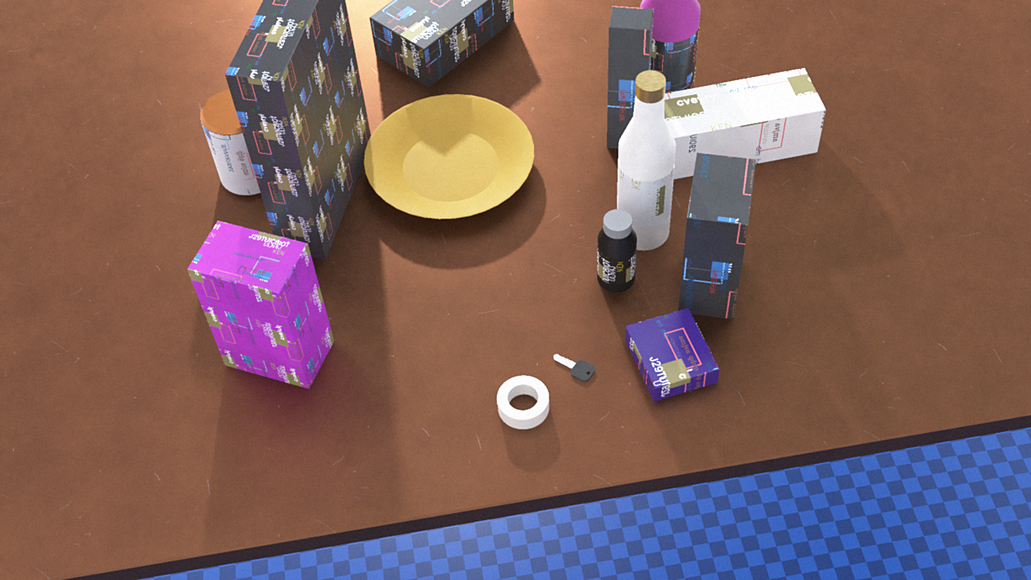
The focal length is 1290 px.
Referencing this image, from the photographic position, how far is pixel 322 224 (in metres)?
1.429

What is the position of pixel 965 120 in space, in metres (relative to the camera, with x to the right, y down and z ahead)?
(0.541, -0.204, 1.548)

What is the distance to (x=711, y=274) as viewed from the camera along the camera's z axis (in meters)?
1.331

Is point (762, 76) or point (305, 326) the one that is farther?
point (762, 76)

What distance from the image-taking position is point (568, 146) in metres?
1.551

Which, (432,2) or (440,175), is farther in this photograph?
(432,2)

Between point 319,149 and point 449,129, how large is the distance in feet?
0.756

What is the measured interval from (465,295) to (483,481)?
23.3 centimetres

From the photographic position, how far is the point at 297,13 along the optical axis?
1.300m

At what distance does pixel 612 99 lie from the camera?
4.860 feet

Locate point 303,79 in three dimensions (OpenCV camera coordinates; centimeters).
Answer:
(-21.5, -21.3, 130.2)

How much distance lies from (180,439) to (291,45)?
0.418 m

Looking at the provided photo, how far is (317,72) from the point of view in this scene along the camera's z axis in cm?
134.2

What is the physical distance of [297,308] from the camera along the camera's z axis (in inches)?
50.06

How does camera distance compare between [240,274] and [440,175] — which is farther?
[440,175]

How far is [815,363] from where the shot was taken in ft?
4.413

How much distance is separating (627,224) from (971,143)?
47.3 cm
